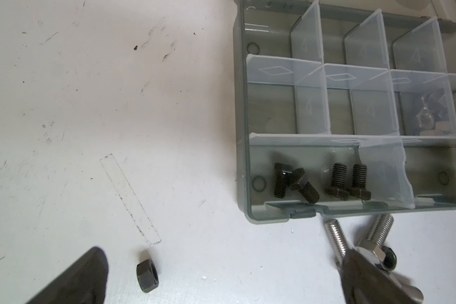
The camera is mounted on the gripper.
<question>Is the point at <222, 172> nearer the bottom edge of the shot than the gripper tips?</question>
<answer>No.</answer>
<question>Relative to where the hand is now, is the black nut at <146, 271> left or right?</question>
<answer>Confirmed: left.</answer>
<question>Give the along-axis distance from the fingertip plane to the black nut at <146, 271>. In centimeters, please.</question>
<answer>Close to 6.3 centimetres.</answer>
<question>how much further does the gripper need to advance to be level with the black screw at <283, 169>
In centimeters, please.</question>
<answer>That'd be 13.0 centimetres.</answer>
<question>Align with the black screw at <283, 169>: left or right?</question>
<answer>Right!</answer>
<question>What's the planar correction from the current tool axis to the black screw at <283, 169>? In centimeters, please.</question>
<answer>It's 5.8 centimetres right and 5.2 centimetres down.</answer>
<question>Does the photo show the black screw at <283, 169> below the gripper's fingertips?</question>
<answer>No.</answer>
